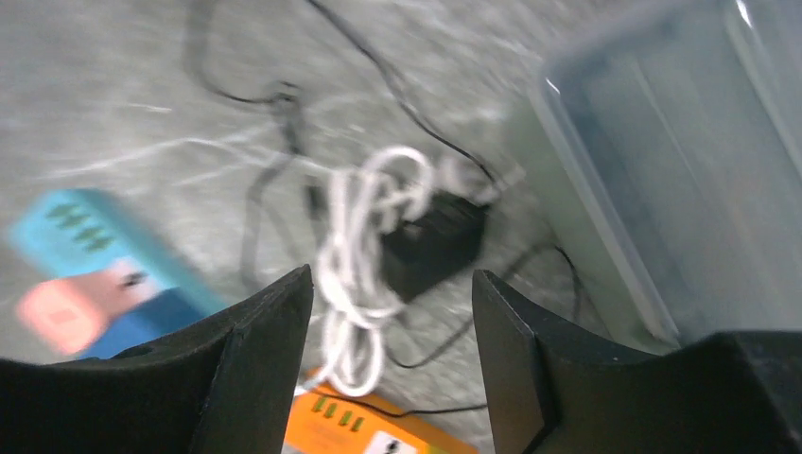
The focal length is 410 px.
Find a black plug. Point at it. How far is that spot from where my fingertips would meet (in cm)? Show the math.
Where the fingertips would meet: pixel (392, 276), depth ≈ 14.9 cm
Black plug: pixel (432, 246), depth ≈ 26.1 cm
Forward = object depth - fingertip depth = 26.1 - 14.9 = 11.2 cm
Right of the fingertips ≈ 2.1 cm
Down from the fingertips ≈ -0.5 cm
Total distance = √(forward² + right² + down²) = √(11.2² + 2.1² + (-0.5)²) = 11.4 cm
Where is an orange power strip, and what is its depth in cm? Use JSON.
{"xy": [332, 426], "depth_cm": 29.5}
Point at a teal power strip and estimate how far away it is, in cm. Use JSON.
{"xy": [76, 234], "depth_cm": 27.1}
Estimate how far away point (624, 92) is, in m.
0.19
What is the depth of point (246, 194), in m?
0.31
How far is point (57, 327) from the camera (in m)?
0.23
